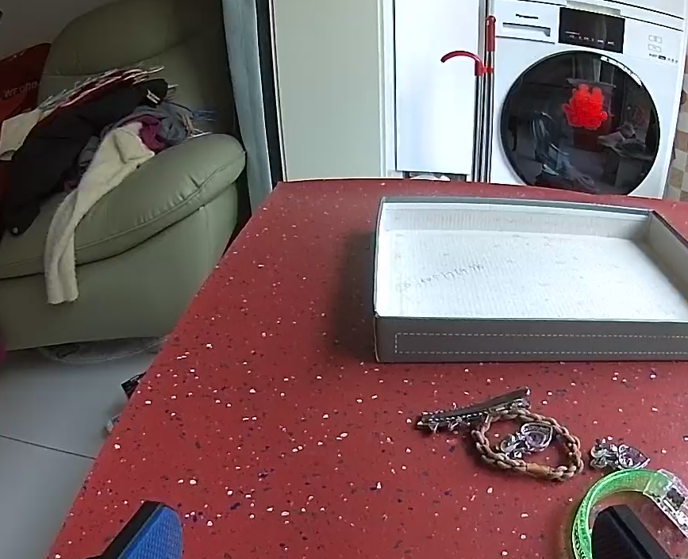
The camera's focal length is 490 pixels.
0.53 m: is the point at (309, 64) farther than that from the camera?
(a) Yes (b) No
(a) Yes
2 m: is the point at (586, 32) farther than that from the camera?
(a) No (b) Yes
(a) No
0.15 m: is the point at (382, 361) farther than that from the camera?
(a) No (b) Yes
(b) Yes
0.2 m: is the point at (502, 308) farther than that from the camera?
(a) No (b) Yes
(b) Yes
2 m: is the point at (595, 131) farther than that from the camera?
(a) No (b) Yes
(a) No
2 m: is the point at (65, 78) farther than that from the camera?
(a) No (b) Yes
(a) No
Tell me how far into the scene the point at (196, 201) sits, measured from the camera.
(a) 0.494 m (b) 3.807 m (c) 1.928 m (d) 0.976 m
(d) 0.976 m
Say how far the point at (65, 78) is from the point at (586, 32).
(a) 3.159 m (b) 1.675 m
(b) 1.675 m
